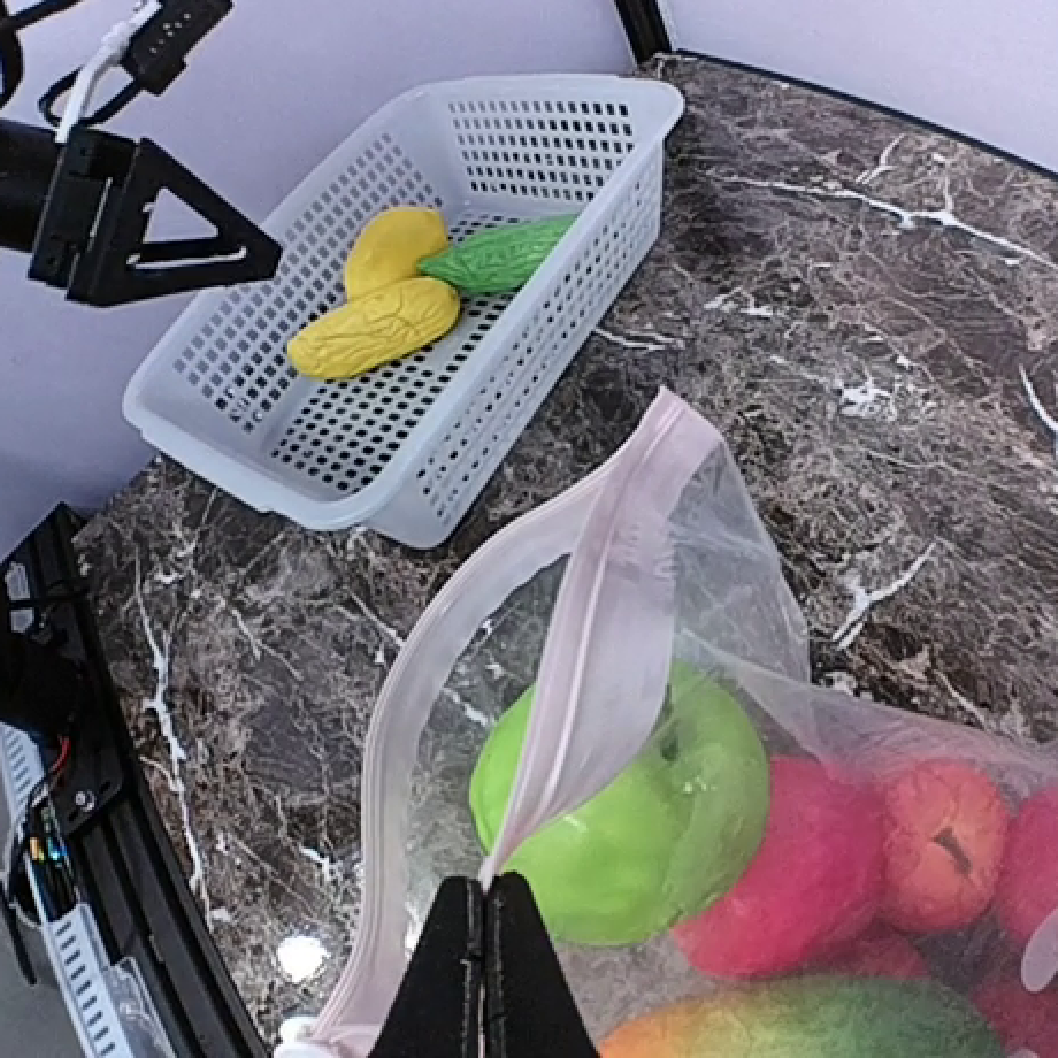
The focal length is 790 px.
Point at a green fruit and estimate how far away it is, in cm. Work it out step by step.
Pixel: (495, 263)
Opposite edges: (495, 227), (505, 291)
Apparent size = sqrt((505 - 495)^2 + (291 - 227)^2) = 65 px
Actual size: about 4.4 cm
Depth = focal length * actual size / apparent size = 790 * 4.4 / 65 = 53.5 cm
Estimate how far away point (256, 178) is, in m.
0.589
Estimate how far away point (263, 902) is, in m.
0.369
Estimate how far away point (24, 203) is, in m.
0.266
